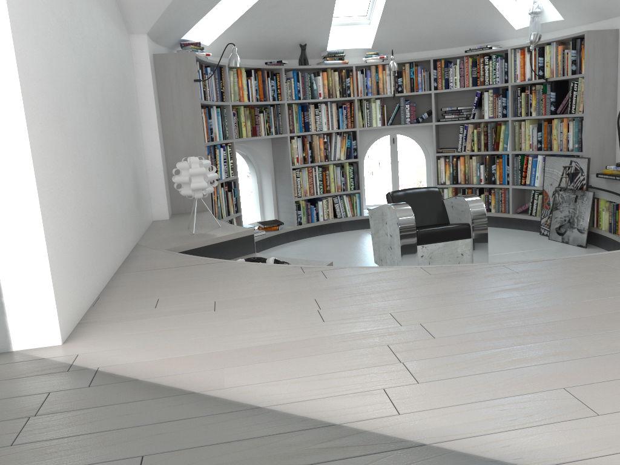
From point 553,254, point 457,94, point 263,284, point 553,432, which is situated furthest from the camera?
point 457,94

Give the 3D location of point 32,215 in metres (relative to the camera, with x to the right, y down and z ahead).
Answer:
(-0.93, 0.00, 1.80)

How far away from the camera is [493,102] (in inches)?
245

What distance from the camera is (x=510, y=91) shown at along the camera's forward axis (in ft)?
19.6

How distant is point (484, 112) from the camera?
248 inches

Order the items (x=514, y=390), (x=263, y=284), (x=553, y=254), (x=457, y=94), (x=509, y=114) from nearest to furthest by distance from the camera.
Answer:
(x=514, y=390)
(x=263, y=284)
(x=553, y=254)
(x=509, y=114)
(x=457, y=94)

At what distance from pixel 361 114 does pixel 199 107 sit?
104 inches

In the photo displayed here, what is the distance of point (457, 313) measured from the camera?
189cm

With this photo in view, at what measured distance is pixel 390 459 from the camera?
3.67ft

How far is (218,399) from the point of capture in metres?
1.42

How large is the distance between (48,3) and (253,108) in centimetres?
388

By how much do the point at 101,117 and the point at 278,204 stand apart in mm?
3874

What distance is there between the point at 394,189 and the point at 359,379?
5910 mm

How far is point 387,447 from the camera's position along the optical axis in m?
1.16

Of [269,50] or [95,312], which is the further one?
[269,50]

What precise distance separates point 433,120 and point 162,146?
3463 millimetres

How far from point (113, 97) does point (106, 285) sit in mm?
1271

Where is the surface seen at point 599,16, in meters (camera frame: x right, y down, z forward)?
(2.84, -1.96, 5.27)

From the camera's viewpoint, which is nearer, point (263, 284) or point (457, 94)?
point (263, 284)

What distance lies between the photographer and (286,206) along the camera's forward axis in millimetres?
6539

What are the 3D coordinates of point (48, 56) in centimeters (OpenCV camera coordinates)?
(-101, -61, 206)

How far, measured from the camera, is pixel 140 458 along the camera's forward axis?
1.19 meters

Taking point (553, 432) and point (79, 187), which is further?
point (79, 187)
